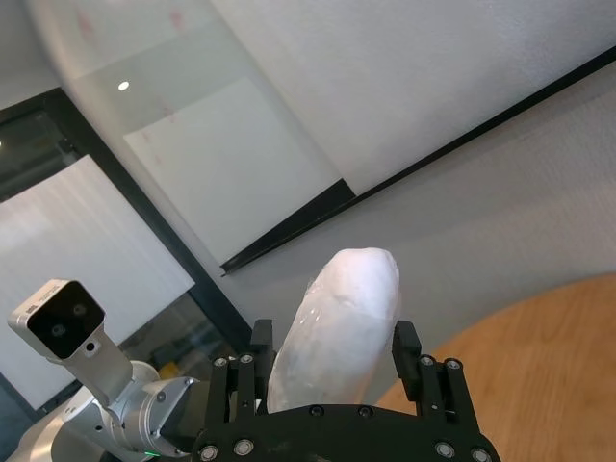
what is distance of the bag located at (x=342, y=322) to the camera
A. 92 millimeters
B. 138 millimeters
B.
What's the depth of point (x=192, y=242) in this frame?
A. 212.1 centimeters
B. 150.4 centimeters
A.
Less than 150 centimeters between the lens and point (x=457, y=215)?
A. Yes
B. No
A.
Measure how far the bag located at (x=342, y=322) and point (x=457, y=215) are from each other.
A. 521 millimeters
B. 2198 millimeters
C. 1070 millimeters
A.
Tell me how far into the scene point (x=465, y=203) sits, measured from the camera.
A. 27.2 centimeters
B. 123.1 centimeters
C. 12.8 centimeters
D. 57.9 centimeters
D.
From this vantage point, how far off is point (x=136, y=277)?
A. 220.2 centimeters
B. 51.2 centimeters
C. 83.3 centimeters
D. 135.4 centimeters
A.
